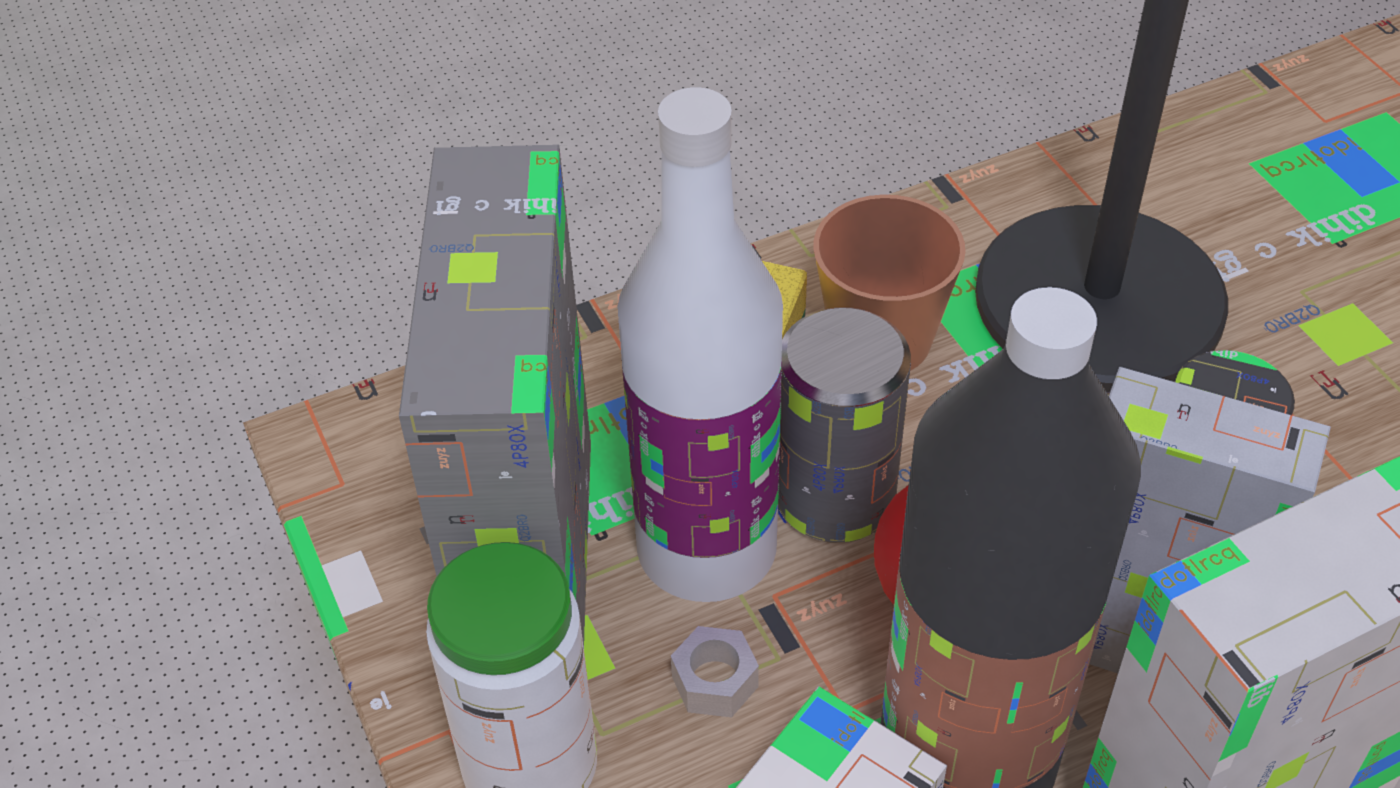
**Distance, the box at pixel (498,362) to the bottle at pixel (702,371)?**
3.9 inches

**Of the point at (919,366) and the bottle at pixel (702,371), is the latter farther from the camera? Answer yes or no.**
No

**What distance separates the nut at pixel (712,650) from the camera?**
34.4 inches

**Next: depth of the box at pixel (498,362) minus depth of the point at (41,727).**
-36.3 inches

